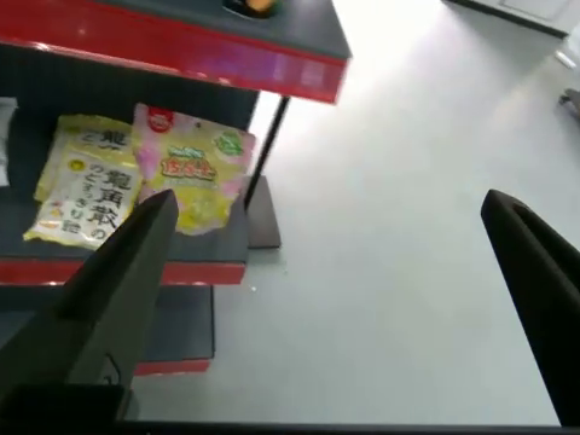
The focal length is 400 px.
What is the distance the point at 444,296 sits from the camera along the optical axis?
4.588ft

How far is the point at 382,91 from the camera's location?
79.44 inches

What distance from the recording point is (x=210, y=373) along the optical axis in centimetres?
101.6

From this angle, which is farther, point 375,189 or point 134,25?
point 375,189

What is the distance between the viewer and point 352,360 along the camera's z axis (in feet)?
3.78

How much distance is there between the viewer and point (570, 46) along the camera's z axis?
10.692ft

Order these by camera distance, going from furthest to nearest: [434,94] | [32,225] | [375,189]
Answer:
[434,94], [375,189], [32,225]

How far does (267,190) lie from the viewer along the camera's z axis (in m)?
1.44

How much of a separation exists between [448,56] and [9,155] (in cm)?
250.1

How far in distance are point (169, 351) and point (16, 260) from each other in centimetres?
46.6

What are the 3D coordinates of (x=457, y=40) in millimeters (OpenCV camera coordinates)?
(1114, -1177, 2599)

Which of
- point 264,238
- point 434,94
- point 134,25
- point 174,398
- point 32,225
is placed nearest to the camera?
point 134,25

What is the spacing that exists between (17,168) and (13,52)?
0.592 feet

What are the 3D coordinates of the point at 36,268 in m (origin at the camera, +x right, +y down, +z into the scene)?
(-0.369, 0.075, 0.582)

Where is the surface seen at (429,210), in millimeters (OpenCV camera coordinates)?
(588, -26, 1652)

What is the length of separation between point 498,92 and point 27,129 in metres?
2.56

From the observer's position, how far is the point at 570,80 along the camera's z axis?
2924mm

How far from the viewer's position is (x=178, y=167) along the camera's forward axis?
58.6cm

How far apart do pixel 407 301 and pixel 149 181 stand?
1.02m

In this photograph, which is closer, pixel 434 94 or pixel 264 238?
pixel 264 238

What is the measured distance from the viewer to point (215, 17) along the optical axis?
1.029 feet

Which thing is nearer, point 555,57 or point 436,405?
point 436,405

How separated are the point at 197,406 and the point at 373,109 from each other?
1.51 meters
